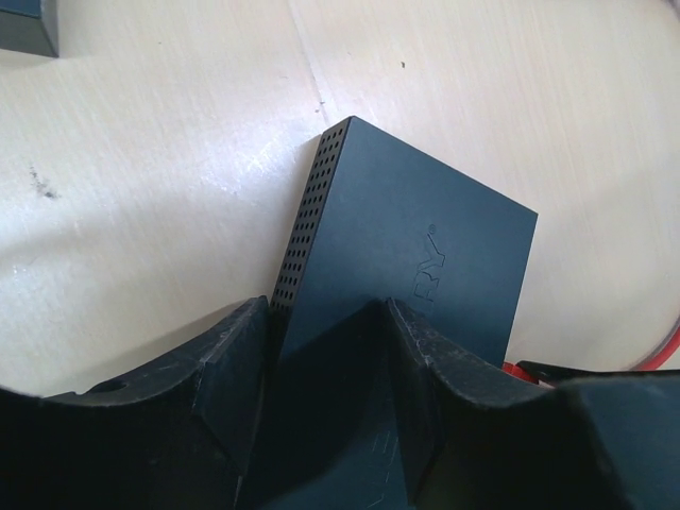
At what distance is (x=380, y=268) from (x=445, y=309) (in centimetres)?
3.4

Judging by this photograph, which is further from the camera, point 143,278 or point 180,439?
point 143,278

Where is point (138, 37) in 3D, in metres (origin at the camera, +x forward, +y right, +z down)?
(0.132, -0.066, -0.072)

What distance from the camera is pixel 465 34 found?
191mm

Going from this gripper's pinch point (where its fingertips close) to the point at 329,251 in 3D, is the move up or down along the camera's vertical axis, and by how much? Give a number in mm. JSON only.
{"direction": "up", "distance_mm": 19}

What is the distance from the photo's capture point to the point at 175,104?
137 millimetres

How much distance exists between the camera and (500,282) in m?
0.173

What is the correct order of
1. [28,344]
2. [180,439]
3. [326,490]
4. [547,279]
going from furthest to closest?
[547,279]
[326,490]
[28,344]
[180,439]

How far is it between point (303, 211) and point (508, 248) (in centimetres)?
8.8

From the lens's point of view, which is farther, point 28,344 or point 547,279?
point 547,279

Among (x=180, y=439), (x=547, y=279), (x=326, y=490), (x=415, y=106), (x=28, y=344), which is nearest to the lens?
(x=180, y=439)

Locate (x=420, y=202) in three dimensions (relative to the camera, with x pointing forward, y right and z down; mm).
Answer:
(154, 29, -22)

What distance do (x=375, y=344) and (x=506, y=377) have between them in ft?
0.240

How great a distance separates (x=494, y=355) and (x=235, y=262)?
111 millimetres

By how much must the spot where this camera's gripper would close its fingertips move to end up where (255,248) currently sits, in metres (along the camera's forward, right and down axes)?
(0.001, -0.026, -0.021)

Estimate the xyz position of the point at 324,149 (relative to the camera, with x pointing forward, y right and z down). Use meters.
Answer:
(0.152, -0.007, -0.041)

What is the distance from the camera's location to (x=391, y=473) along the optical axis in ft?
0.504

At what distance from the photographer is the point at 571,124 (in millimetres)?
225

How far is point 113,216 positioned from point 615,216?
10.28 inches

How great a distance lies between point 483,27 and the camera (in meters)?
0.196

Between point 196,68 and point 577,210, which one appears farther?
point 577,210

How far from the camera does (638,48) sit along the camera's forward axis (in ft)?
0.819

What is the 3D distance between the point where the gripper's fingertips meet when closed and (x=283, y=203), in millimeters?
41

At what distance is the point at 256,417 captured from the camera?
0.127 metres

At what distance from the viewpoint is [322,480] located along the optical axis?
14.3 centimetres

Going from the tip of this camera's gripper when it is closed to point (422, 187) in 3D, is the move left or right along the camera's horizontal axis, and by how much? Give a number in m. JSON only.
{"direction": "right", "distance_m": 0.035}

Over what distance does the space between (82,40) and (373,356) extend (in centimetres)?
13.7
